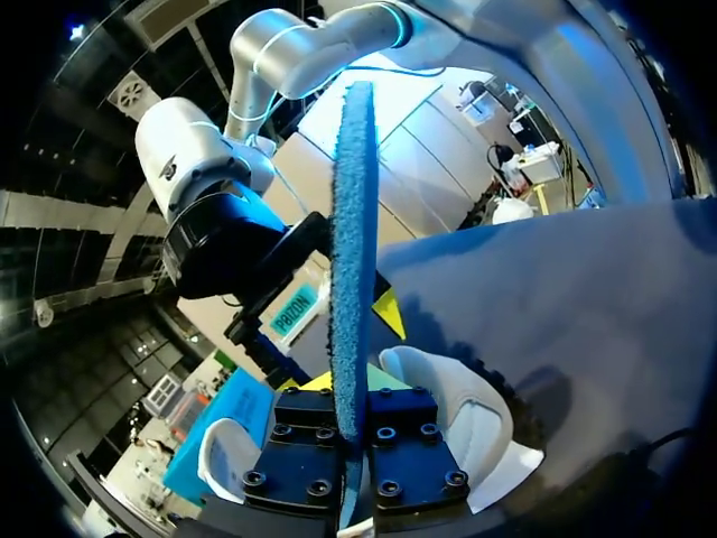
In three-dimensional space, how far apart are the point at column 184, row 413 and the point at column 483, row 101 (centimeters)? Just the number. 500.0
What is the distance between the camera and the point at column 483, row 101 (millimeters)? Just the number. 1771
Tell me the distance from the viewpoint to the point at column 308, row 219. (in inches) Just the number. 6.3
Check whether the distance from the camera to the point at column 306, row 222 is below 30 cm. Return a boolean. true
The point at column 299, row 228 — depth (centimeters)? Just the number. 16.2
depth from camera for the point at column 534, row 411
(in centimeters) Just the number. 11.1
